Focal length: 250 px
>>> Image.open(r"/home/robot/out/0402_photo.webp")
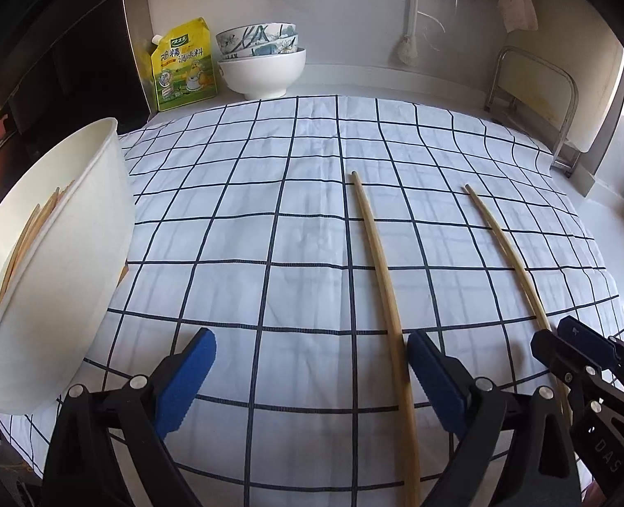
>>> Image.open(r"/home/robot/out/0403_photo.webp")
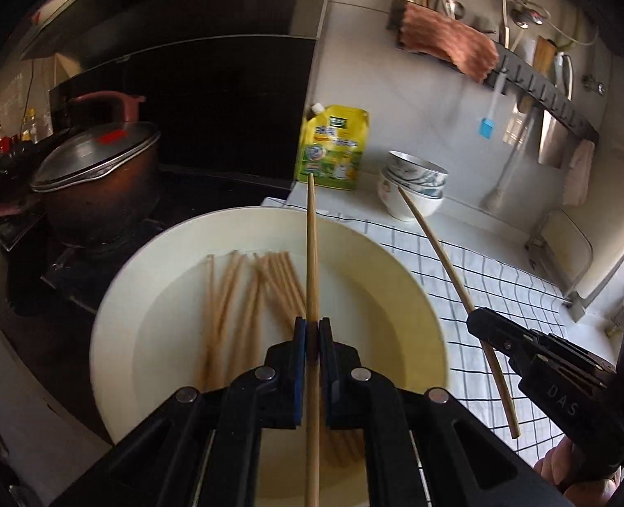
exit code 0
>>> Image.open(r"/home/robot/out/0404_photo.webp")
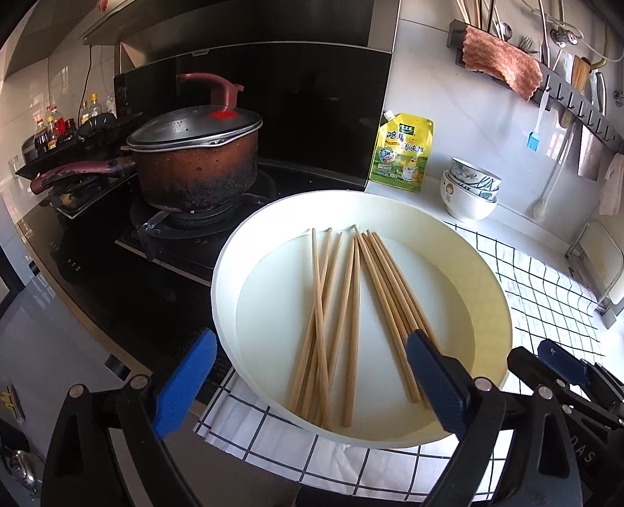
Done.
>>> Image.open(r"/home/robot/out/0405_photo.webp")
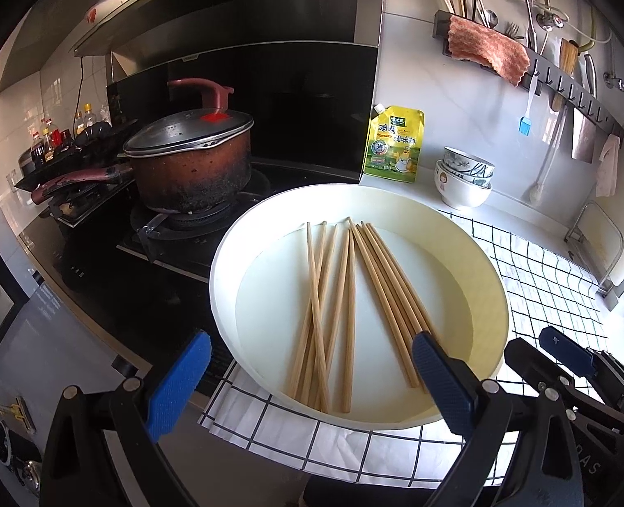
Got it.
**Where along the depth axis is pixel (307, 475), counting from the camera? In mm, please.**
Approximately 143 millimeters.

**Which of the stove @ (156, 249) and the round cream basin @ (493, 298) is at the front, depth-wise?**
The round cream basin.

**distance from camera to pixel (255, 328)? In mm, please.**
Approximately 220 millimeters.

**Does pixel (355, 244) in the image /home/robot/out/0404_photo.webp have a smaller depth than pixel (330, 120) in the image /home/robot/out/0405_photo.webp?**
Yes.

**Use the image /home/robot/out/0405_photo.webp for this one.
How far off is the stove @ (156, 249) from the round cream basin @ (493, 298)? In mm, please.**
Approximately 408 millimeters.

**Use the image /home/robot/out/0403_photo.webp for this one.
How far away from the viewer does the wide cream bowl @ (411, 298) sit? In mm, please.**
Approximately 229 millimeters.

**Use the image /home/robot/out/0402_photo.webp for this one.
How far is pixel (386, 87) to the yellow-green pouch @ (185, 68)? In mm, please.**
Approximately 372 millimeters.

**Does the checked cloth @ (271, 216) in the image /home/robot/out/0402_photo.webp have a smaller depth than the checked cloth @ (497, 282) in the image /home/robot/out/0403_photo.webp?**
Yes.

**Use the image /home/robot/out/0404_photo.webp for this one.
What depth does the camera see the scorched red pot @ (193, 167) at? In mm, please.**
Approximately 248 millimeters.

